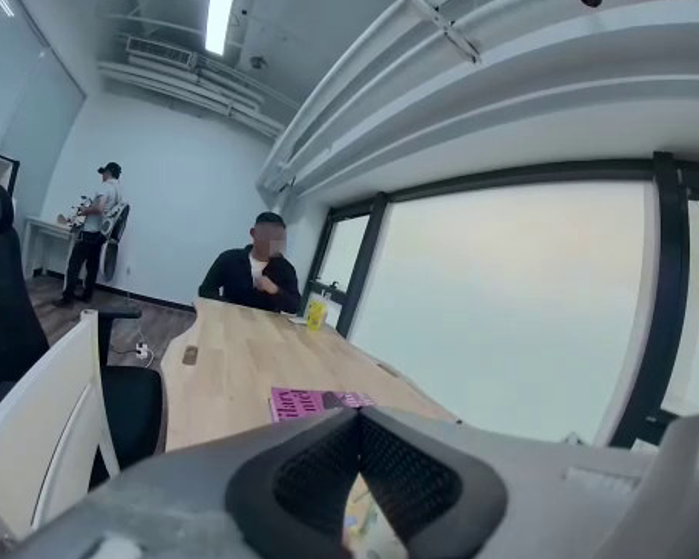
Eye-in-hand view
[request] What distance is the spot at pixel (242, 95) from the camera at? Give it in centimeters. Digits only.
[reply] 231
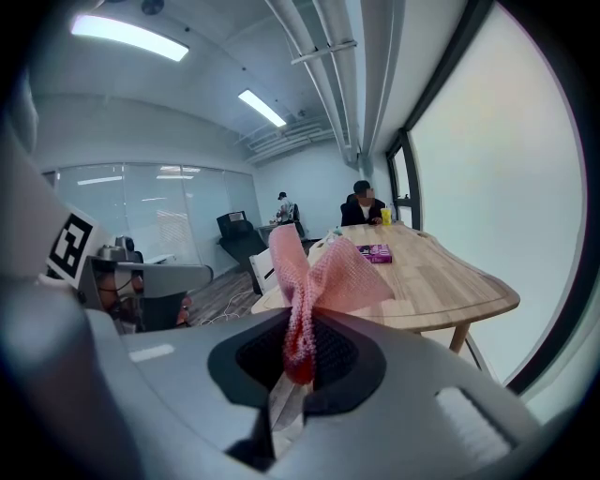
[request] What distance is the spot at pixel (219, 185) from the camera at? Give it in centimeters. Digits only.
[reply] 287
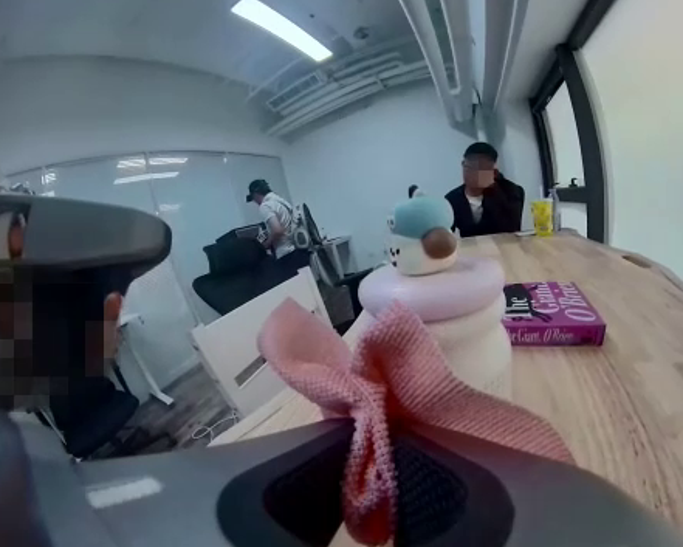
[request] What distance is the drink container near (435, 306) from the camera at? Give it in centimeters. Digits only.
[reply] 10
